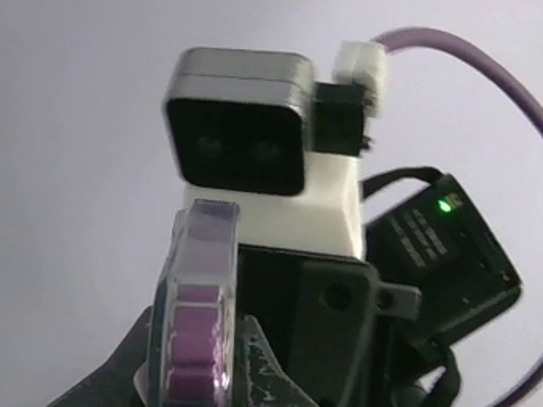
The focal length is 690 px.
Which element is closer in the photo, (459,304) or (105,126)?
(459,304)

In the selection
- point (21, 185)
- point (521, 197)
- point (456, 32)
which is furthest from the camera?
point (521, 197)

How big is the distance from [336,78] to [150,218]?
0.566 metres

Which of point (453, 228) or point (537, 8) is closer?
point (453, 228)

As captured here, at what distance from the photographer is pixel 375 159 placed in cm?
80.7

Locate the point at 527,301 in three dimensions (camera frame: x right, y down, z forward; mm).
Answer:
(323, 125, 881)

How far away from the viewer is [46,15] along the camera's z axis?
71.4cm

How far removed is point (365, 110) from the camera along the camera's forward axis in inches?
7.86

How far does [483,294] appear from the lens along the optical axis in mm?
276

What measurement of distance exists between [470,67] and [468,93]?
0.094 feet

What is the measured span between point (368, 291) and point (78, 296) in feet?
2.004

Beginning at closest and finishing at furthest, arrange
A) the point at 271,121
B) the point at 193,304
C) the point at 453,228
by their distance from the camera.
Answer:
the point at 193,304
the point at 271,121
the point at 453,228

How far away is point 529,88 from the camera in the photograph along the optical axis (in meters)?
0.833

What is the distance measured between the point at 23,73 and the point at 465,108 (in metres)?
0.498

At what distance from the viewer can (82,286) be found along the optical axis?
2.450 ft

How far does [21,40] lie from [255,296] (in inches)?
23.77

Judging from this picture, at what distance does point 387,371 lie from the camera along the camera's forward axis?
22.1 cm

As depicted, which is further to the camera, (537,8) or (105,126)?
(537,8)

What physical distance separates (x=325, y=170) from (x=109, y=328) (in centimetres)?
59.5

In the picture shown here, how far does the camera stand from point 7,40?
0.711 metres

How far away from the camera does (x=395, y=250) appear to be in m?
0.278

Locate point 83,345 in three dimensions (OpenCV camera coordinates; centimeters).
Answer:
(-21.2, 16.1, 75.5)

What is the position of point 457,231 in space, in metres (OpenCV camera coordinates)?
(0.073, 0.011, 0.275)
